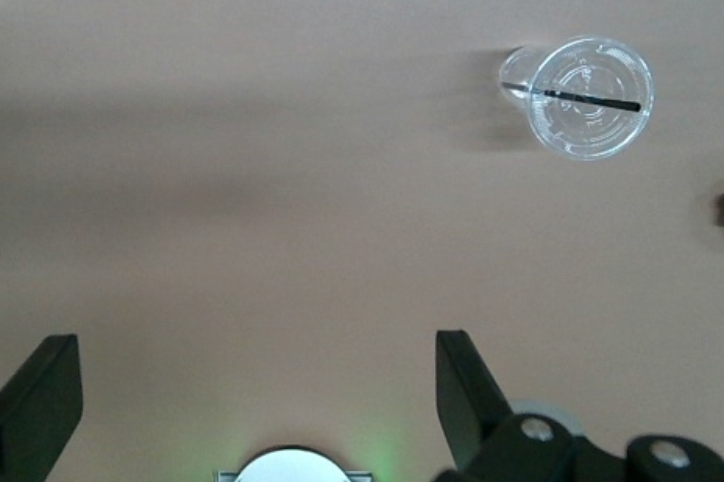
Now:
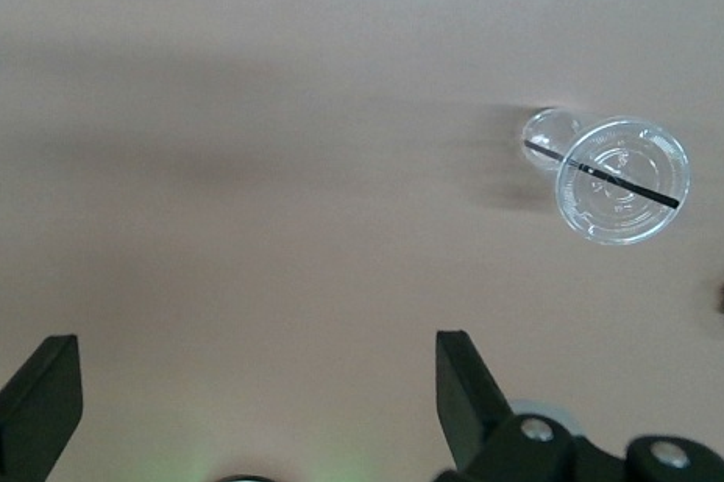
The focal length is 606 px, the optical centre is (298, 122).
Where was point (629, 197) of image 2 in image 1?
[598, 111]
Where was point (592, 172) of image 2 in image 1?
[559, 94]
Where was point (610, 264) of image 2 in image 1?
[604, 191]
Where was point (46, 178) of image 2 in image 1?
[55, 180]
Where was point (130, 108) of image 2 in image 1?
[125, 102]
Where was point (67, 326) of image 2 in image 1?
[93, 320]
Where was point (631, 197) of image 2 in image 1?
[600, 111]
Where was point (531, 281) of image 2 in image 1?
[529, 218]
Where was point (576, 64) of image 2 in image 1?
[541, 2]
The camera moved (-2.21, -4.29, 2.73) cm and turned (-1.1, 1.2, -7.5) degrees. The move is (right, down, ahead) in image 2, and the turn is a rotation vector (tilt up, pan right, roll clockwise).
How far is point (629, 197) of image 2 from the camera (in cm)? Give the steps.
Same point in image 1: (598, 111)
Lens distortion: small
With the camera's turn undone = (598, 111) rotated by (1.1, -1.2, 7.5) degrees = (582, 138)
Shift in y = 138 − 197 = -59 px
Pixels from centre = 138 − 122 = 16 px
Depth = (focal length × move down − pixels from centre × move ahead) / shift = (606 × (-4.29) − 16 × 2.73) / (-59) = (-2599.74 − 43.68) / (-59) = -2643.42 / (-59) = 44.8 cm
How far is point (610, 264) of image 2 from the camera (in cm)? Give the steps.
Same point in image 1: (604, 191)
Lens distortion: small
With the camera's turn undone = (604, 191) rotated by (1.1, -1.2, 7.5) degrees = (577, 217)
Shift in y = 217 − 264 = -47 px
Pixels from centre = 217 − 122 = 95 px
Depth = (focal length × move down − pixels from centre × move ahead) / shift = (606 × (-4.29) − 95 × 2.73) / (-47) = (-2599.74 − 259.35) / (-47) = -2859.09 / (-47) = 60.8 cm
